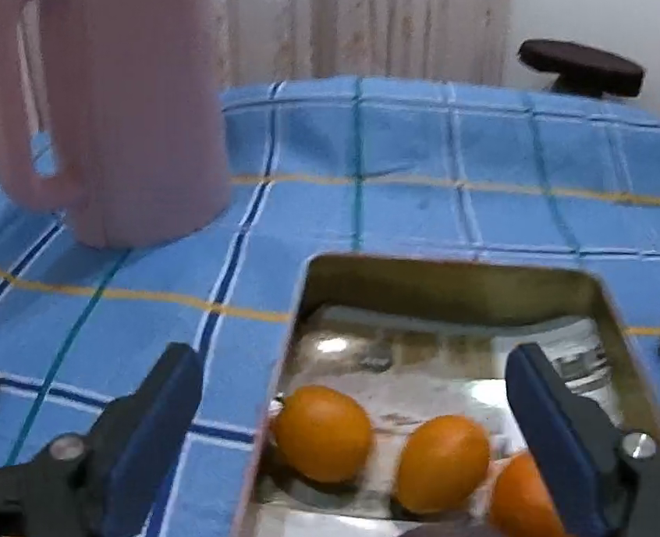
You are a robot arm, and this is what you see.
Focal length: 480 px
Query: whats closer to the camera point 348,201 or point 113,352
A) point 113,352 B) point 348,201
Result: A
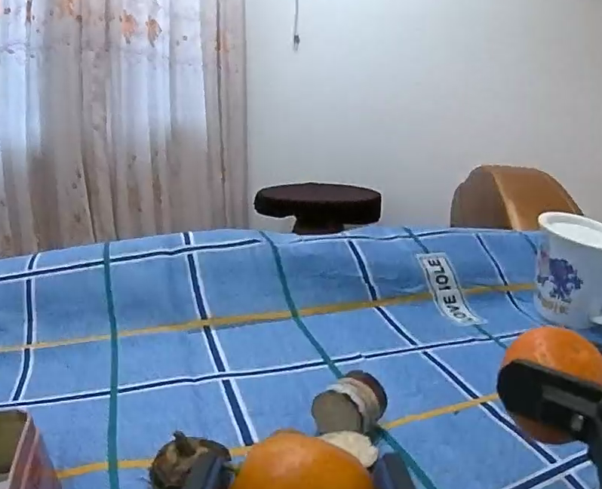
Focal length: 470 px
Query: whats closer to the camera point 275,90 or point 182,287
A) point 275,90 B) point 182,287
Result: B
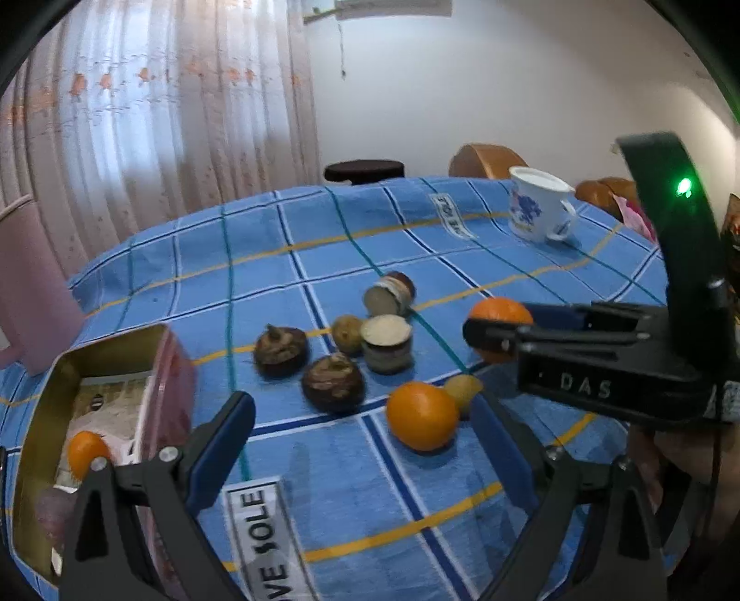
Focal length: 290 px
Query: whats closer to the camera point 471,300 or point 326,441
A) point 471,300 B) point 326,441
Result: B
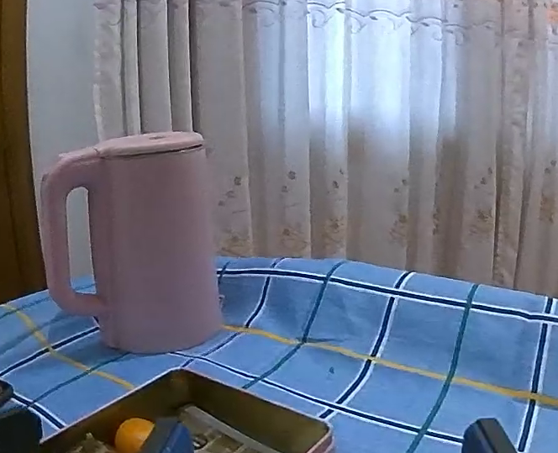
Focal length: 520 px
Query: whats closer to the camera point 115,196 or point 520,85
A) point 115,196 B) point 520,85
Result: A
